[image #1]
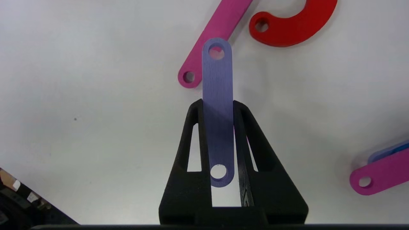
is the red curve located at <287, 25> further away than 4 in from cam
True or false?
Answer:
True
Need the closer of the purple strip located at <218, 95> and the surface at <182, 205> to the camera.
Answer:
surface at <182, 205>
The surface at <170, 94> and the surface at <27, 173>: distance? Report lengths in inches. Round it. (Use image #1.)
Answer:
6
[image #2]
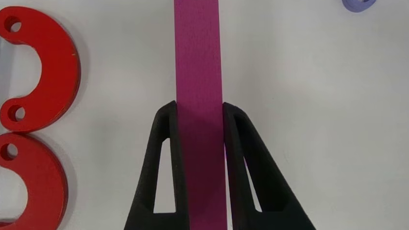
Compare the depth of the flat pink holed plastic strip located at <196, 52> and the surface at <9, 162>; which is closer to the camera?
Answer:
flat pink holed plastic strip located at <196, 52>
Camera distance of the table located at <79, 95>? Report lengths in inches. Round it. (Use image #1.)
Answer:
7
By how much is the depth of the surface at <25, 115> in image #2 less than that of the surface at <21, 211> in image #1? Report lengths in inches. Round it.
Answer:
1
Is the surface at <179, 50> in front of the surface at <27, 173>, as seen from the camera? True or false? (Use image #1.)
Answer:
True
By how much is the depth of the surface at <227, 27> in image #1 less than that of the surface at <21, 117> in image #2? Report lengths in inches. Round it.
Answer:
1
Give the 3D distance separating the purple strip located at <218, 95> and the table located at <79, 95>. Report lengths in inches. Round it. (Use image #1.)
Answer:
5
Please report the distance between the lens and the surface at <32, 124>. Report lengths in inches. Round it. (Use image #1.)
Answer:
7
